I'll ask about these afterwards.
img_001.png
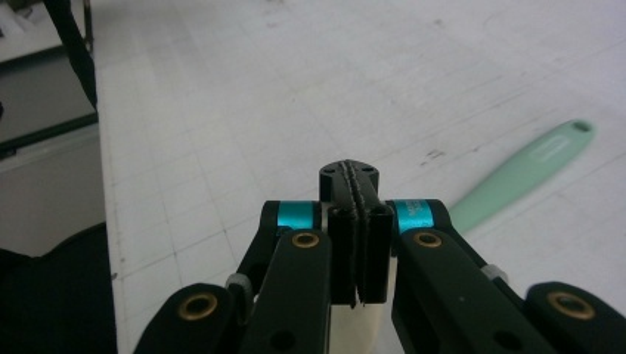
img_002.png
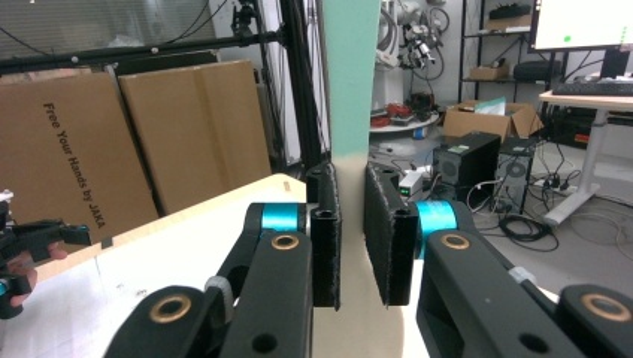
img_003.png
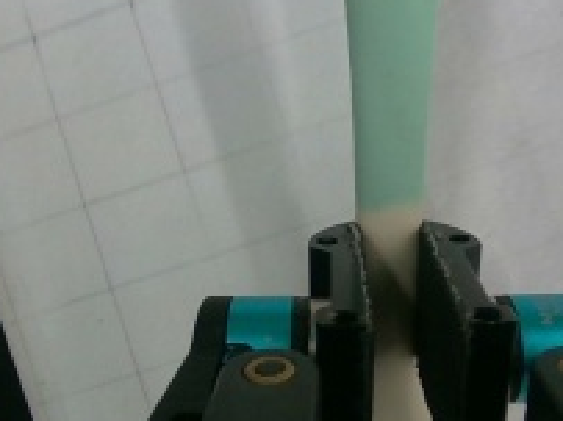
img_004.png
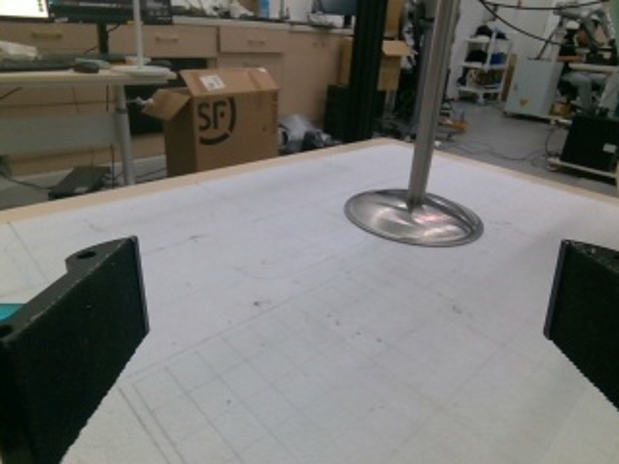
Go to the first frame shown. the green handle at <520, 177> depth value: 15.1 cm
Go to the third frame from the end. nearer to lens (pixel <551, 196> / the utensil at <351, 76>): the utensil at <351, 76>
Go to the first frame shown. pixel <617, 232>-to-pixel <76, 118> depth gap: 121.5 cm
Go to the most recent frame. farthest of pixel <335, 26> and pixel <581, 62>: pixel <581, 62>
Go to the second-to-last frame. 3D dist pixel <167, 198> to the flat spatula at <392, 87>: 6.1 cm
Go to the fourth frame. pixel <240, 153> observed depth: 191.3 cm
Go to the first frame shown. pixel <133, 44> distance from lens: 27.6 cm
